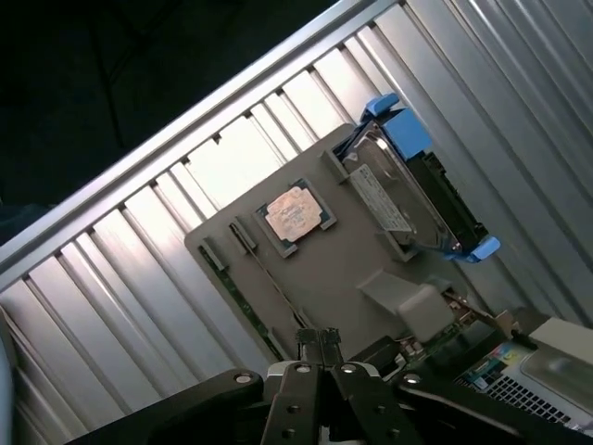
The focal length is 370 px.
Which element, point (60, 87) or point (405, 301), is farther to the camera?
point (60, 87)

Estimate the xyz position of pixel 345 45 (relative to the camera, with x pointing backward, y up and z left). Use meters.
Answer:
(-0.378, 0.189, -0.052)

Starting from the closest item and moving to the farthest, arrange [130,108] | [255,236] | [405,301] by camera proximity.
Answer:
[405,301] → [255,236] → [130,108]

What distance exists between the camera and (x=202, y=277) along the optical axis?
1.213 feet

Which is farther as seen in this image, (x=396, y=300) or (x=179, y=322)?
(x=179, y=322)

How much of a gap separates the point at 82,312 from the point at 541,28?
0.563 metres

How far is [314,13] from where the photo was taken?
116.3 centimetres

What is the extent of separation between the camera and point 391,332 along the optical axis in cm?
36.6

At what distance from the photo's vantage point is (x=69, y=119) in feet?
3.778

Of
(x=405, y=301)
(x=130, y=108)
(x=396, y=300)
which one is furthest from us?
(x=130, y=108)

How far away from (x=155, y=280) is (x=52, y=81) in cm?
113.8

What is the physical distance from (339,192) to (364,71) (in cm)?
13.0

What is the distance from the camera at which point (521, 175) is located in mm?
380

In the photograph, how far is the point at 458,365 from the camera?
36.1 cm

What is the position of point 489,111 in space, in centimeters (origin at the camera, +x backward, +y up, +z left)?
(-38.0, 12.1, -20.4)

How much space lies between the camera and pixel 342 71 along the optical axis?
376 millimetres

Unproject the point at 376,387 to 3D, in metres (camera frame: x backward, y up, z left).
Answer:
(-0.096, -0.042, -0.021)

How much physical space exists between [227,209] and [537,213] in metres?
0.324

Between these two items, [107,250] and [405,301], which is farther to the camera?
[107,250]

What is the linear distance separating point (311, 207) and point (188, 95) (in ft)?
3.109

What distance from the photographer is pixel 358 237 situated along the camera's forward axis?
14.42 inches

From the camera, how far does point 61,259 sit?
1.216ft

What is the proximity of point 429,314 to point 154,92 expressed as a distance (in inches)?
45.53
